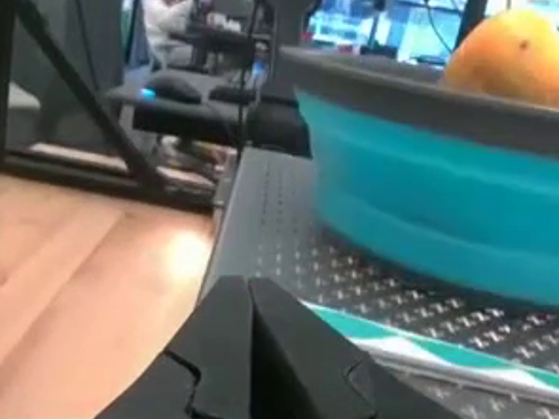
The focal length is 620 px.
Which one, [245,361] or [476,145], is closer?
[245,361]

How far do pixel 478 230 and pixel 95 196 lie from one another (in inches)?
23.00

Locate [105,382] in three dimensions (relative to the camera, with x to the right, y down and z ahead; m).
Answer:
(-0.116, 0.114, 0.395)

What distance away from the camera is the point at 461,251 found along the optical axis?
0.232m

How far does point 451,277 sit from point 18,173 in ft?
2.104

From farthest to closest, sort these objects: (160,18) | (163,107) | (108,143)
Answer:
(160,18) → (163,107) → (108,143)

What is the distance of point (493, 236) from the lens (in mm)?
225

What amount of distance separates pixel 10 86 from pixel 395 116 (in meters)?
0.634

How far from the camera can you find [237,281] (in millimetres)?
102

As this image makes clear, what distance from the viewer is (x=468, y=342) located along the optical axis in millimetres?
222

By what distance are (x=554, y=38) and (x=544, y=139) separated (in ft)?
0.278

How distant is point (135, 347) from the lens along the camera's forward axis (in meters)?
0.442

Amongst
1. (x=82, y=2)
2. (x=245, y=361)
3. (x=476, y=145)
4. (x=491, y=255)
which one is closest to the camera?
(x=245, y=361)

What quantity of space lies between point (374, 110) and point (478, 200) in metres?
0.046

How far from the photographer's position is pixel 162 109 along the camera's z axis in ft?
3.565

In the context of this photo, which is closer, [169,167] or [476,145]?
[476,145]

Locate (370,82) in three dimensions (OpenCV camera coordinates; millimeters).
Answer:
(30, -43, 213)

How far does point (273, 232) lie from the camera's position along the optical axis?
0.285 meters

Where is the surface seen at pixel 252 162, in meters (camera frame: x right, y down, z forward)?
(-0.019, -0.032, 0.412)

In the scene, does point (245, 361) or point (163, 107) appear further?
point (163, 107)

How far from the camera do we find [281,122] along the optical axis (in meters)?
0.738

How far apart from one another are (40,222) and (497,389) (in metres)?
0.531

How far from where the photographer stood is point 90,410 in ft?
1.200
